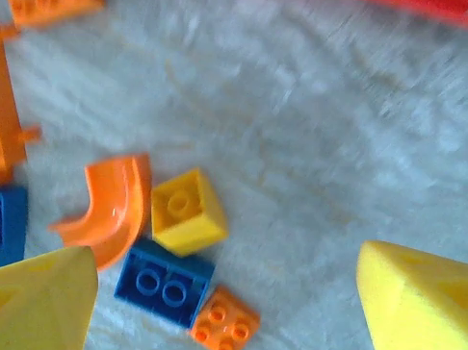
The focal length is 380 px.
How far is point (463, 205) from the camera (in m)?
0.200
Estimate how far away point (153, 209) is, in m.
0.207
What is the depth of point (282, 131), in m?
0.211
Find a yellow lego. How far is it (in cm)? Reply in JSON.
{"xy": [188, 215], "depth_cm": 20.1}
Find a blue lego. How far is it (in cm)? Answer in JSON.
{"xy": [165, 284], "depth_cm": 20.8}
